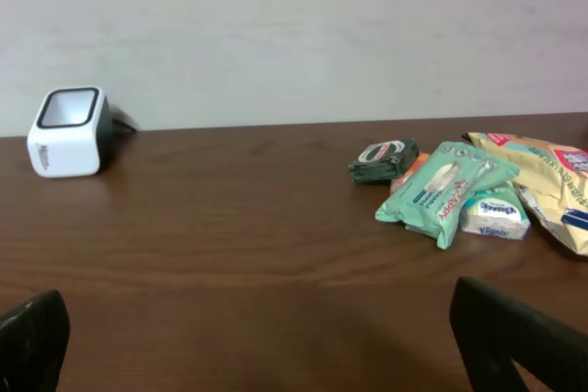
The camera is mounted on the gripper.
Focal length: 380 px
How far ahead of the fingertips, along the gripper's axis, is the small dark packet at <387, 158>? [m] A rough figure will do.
Approx. 0.33 m.

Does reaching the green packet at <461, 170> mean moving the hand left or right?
Right, as far as I can tell.

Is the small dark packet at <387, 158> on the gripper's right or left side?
I'd say right.

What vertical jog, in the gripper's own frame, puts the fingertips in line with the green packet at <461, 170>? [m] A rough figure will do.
The gripper should go 0.07 m down.

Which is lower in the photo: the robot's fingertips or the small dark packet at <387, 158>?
In the photo, the robot's fingertips appear lower than the small dark packet at <387, 158>.

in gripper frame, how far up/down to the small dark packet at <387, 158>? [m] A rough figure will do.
Move 0.08 m down.

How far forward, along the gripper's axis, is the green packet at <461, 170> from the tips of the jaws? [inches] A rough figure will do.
Roughly 10 in.

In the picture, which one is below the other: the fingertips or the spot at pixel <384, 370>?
In the picture, the spot at pixel <384, 370> is below the fingertips.

